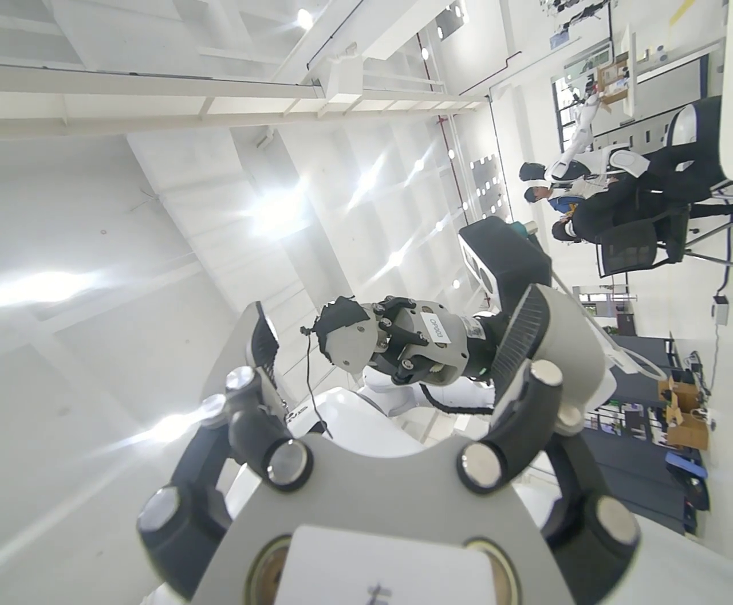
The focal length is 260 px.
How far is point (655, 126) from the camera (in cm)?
245.6
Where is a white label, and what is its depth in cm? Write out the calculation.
Position in the image: (329, 566)
Edges: (286, 565), (490, 565)
Apparent size = 490 − 286 = 204 px
Real size ≈ 3.5 cm
Depth = focal length × real size / apparent size = 260 × 3.5 / 204 = 4.5 cm
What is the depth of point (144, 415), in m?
3.842
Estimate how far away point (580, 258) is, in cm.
631.2
